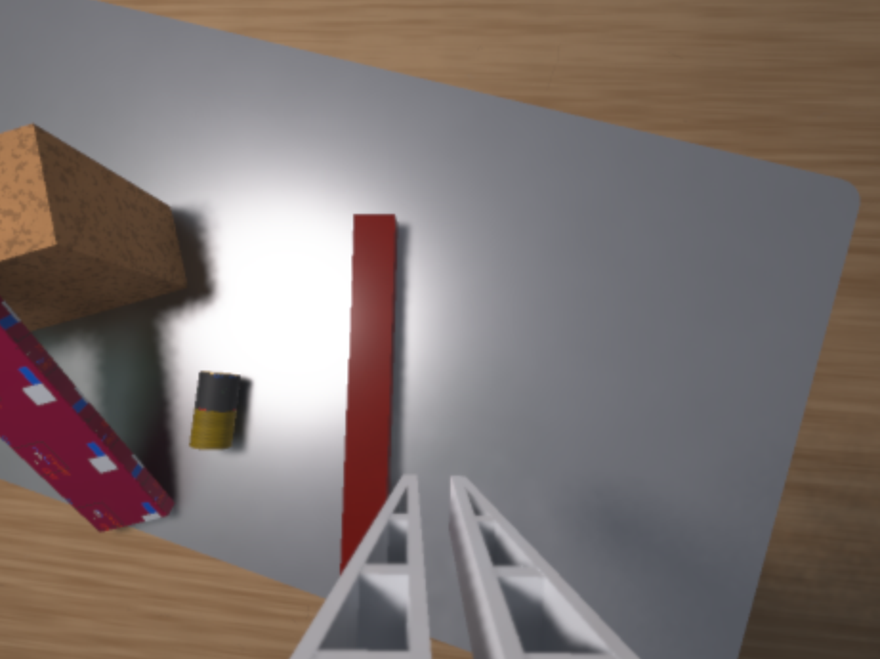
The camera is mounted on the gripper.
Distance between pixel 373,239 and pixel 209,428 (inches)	6.4 inches
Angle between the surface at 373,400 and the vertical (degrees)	90 deg
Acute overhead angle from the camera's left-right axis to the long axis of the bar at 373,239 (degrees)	89 deg
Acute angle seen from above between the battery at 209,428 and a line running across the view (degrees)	84 deg
